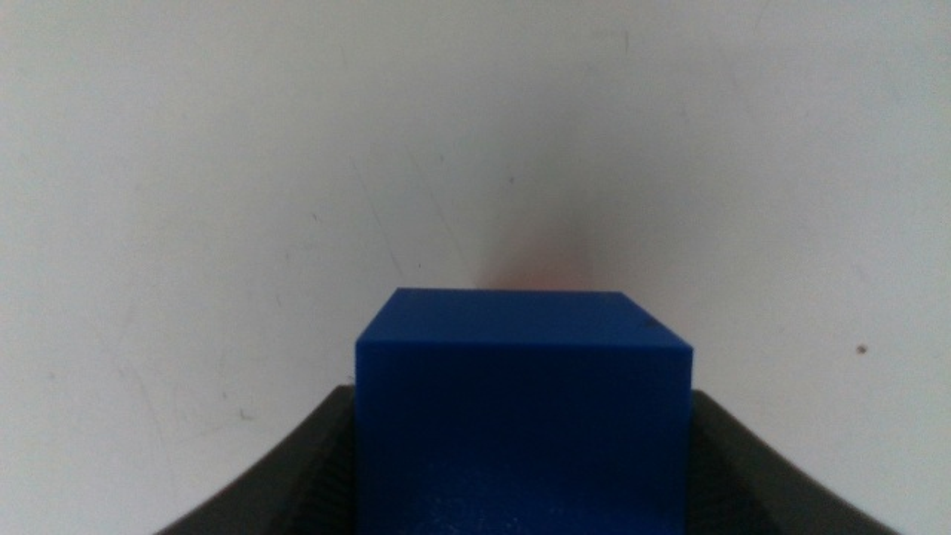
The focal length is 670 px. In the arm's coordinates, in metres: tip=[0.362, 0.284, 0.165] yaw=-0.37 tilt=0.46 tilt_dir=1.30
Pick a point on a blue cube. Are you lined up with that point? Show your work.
Blue cube: at (523, 390)
Where the gripper would land: (507, 452)
Error right in the image: about 0.002 m
Error up in the image: about 0.011 m
Image right, in the arm's axes = (cos(yaw), sin(yaw)) = (cos(-0.37), sin(-0.37)) = (0.932, -0.362)
Image up, in the arm's axes = (-sin(yaw), cos(yaw)) = (0.362, 0.932)
Move = error right * image right + error up * image up = 0.002 * (0.932, -0.362) + 0.011 * (0.362, 0.932) = (0.006, 0.010) m
Goal = tip + move = (0.362, 0.284) + (0.006, 0.010) = (0.368, 0.294) m
Length of the move = sqrt(0.006^2 + 0.010^2) = 0.012 m
Lined up (within 0.02 m)? 0.012 < 0.02, so yes
